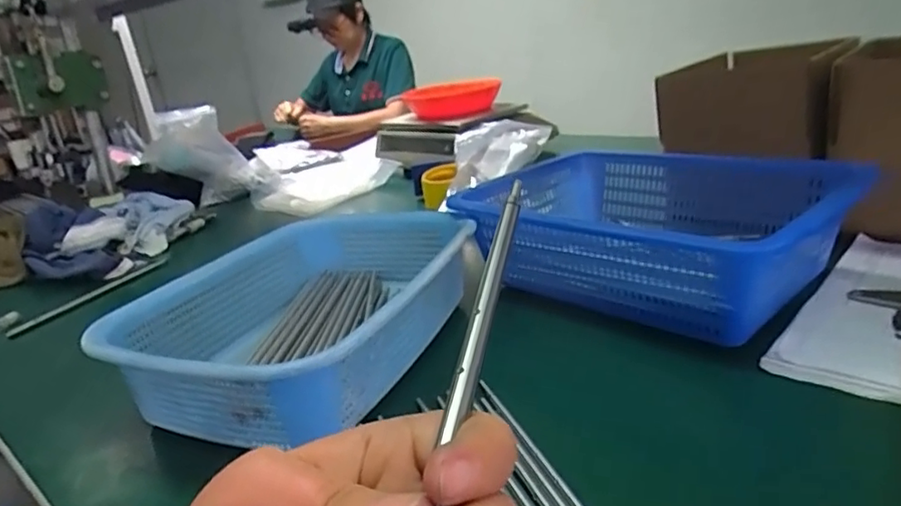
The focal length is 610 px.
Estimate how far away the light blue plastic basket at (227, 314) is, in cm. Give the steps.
Opposite edges: (132, 398), (475, 228)
Real size: about 35.9 cm
Size in the image = sqrt((475 - 132)^2 + (398 - 228)^2) = 383 px
Depth = focal length * real size / size in the image = 610 * 35.9 / 383 = 57.2 cm
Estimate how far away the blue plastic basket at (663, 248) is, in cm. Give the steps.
Opposite edges: (445, 201), (846, 217)
Real size: about 42.0 cm
Size in the image = sqrt((846 - 445)^2 + (217 - 201)^2) = 401 px
Depth = focal length * real size / size in the image = 610 * 42.0 / 401 = 63.9 cm
